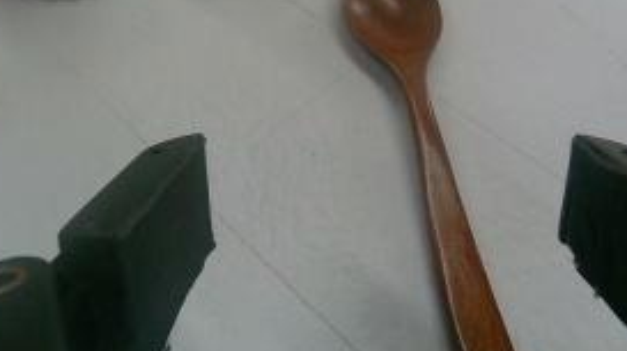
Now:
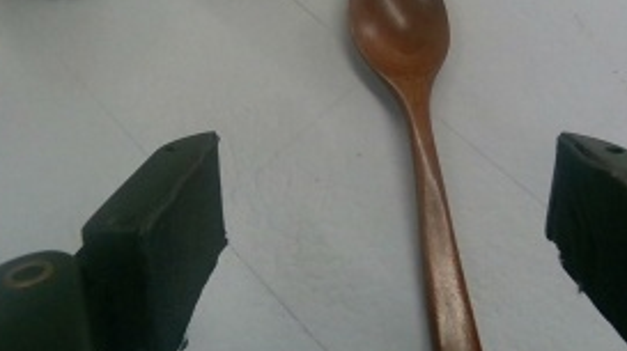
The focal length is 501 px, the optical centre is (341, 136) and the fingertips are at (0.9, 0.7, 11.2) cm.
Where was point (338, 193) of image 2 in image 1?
[336, 166]
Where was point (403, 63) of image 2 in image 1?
[397, 43]
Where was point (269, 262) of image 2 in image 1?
[265, 234]
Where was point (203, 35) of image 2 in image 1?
[198, 30]
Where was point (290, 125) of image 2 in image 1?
[285, 104]
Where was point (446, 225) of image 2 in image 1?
[451, 192]
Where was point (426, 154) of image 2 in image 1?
[425, 125]
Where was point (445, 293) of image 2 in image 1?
[454, 258]
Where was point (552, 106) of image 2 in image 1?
[550, 83]
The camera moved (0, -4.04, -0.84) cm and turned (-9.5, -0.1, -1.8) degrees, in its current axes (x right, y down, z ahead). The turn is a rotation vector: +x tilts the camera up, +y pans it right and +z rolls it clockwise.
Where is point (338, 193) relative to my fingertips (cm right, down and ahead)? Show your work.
In image 1: (336, 166)
Lens distortion: small
With the camera's turn undone = (336, 166) rotated by (9.5, 0.1, 1.8) degrees = (337, 83)
Shift in y = 83 - 193 = -110 px
Pixels from centre = 83 - 136 = -53 px
Depth = (focal length * move down - pixels from centre * move ahead) / shift = (501 * (-4.04) - (-53) * (-0.84)) / (-110) = (-2024.04 - 44.52) / (-110) = -2068.56 / (-110) = 18.8 cm
Right of the camera = (x - centre x) * depth / focal length = (338 - 341) * 18.8 / 501 = -0.1 cm
Down from the camera = (y - centre y) * depth / focal length = (193 - 136) * 18.8 / 501 = 2.1 cm
Offset = (right, down, depth) - fingertips = (-0.1, 2.1, 18.8) - (0.9, 0.7, 11.2) = (-1.0, 1.4, 7.6) cm
Between the fingers? no
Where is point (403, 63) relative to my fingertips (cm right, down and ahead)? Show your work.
In image 1: (397, 43)
Lens distortion: small
With the camera's turn undone = (397, 43) rotated by (9.5, 0.1, 1.8) degrees = (405, -45)
Shift in y = -45 - 63 = -108 px
Pixels from centre = -45 - 136 = -181 px
Depth = (focal length * move down - pixels from centre * move ahead) / shift = (501 * (-4.04) - (-181) * (-0.84)) / (-108) = (-2024.04 - 152.04) / (-108) = -2176.08 / (-108) = 20.1 cm
Right of the camera = (x - centre x) * depth / focal length = (403 - 341) * 20.1 / 501 = 2.5 cm
Down from the camera = (y - centre y) * depth / focal length = (63 - 136) * 20.1 / 501 = -2.9 cm
Offset = (right, down, depth) - fingertips = (2.5, -2.9, 20.1) - (0.9, 0.7, 11.2) = (1.6, -3.6, 8.9) cm
Between the fingers? no
